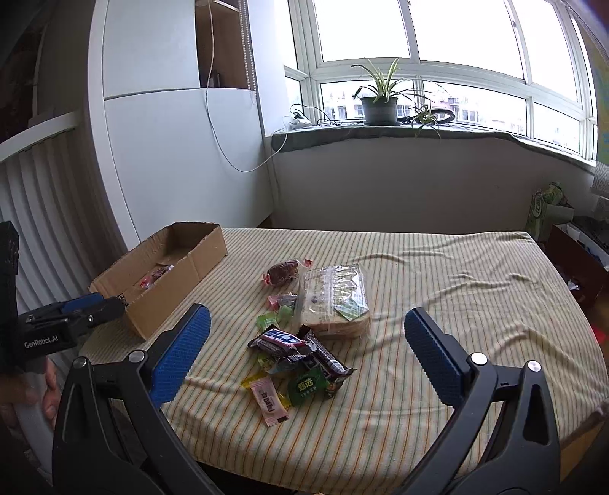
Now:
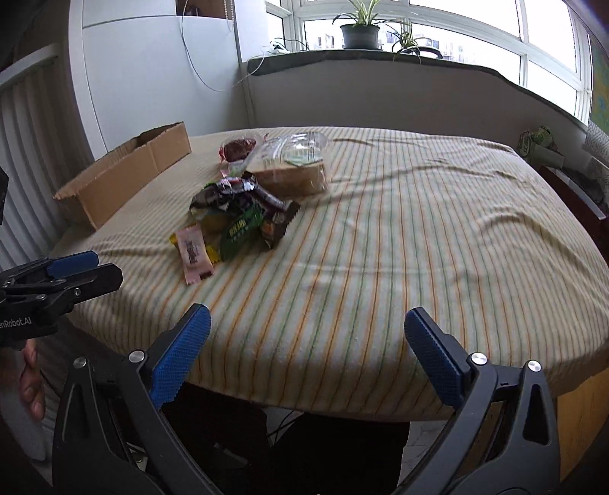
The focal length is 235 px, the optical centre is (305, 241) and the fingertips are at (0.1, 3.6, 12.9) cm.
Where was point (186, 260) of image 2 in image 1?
[264, 408]
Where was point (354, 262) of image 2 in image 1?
[393, 407]
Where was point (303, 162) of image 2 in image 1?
[352, 315]
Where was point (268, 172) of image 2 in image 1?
[323, 325]
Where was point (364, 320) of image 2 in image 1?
[399, 449]
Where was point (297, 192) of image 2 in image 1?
[346, 338]
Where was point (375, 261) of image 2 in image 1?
[408, 404]
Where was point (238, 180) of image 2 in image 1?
[302, 342]
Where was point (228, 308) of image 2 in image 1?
[306, 445]
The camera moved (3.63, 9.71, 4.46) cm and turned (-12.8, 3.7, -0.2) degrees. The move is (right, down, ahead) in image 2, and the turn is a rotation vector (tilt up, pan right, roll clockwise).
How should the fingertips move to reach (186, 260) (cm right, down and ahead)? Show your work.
Same point in image 1: (264, 408)
Lens distortion: too large to triangulate
Depth by eye ≈ 15.5 cm
Right of the camera ≈ -8.7 cm
Down from the camera ≈ 1.4 cm
From the fingertips = (right, down, depth) − fingertips = (-8.7, 1.4, 15.5) − (0.1, 3.6, 12.9) = (-8.8, -2.2, 2.6) cm
Between the fingers? no
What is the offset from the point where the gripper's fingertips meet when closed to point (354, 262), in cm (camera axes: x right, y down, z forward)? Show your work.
Same point in image 1: (393, 407)
Lens distortion: too large to triangulate
Depth by eye ≈ 15.3 cm
Right of the camera = (x − centre x) × depth / focal length = (354 − 305) × 15.3 / 235 = 3.2 cm
Down from the camera = (y − centre y) × depth / focal length = (262 − 241) × 15.3 / 235 = 1.4 cm
From the fingertips = (right, down, depth) − fingertips = (3.2, 1.4, 15.3) − (0.1, 3.6, 12.9) = (3.1, -2.2, 2.4) cm
Between the fingers? no
